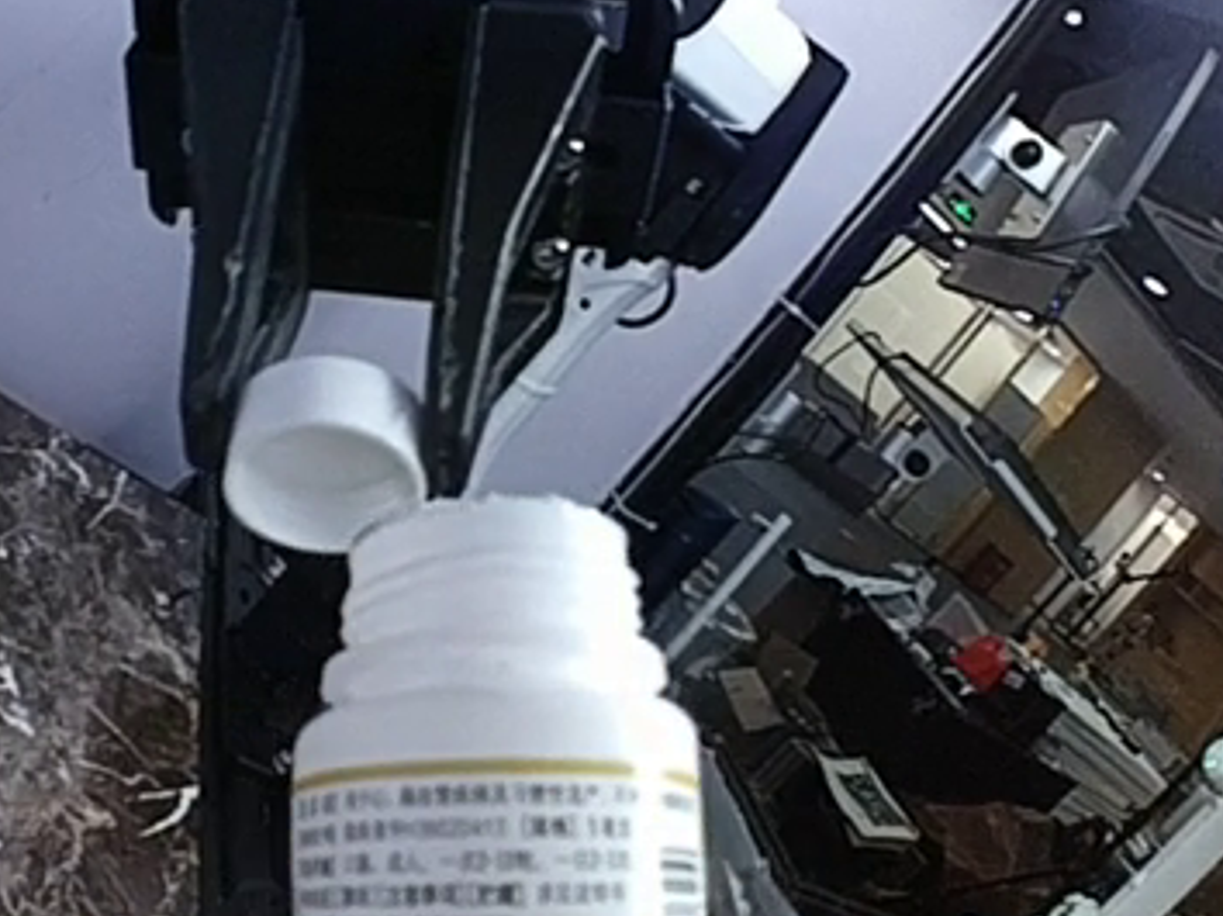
Is the bottle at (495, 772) positioned nearer to the camera than the white cap at (326, 461), or farther away from it? Answer with closer or farther.
=> closer
Does the bottle need to move down or up in the image so that it reaches the white cap at (326, 461)?
=> up
Is the white cap at (326, 461) skinnier than 50 mm? (yes/no)
=> yes
